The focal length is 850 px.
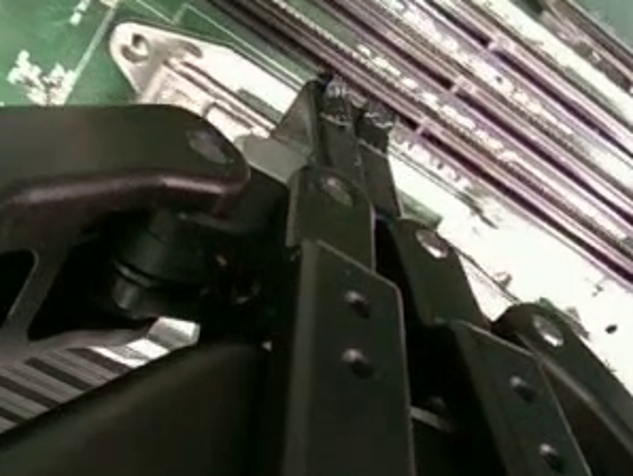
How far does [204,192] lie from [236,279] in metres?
0.01

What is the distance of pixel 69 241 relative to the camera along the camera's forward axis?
0.338 ft

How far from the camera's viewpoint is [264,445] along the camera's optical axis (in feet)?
0.26

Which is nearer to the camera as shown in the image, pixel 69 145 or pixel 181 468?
pixel 181 468

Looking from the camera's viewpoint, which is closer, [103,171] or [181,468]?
[181,468]

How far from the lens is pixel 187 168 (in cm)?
11.4

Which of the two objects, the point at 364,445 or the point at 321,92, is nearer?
the point at 364,445

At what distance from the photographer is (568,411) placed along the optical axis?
11.8cm

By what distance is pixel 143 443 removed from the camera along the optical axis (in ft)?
0.24

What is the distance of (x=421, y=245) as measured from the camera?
0.442 feet

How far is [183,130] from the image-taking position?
0.12m

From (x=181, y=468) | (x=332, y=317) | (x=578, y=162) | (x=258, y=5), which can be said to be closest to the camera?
(x=181, y=468)

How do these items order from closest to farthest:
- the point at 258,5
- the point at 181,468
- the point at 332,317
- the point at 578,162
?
the point at 181,468, the point at 332,317, the point at 258,5, the point at 578,162

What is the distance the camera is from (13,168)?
94mm

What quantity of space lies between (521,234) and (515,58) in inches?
1.62

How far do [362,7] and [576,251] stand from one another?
7.3 centimetres

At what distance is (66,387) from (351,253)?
13.2cm

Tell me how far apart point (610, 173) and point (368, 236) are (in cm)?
8.0

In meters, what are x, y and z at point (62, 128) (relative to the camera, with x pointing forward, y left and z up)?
(0.106, 0.032, 0.014)

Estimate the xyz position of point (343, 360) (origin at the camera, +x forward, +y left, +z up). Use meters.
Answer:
(0.089, -0.003, -0.013)

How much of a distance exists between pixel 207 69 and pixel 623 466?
10.2cm

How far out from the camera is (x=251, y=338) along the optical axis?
0.336ft

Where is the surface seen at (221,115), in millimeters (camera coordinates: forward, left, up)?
(166, 18, 23)
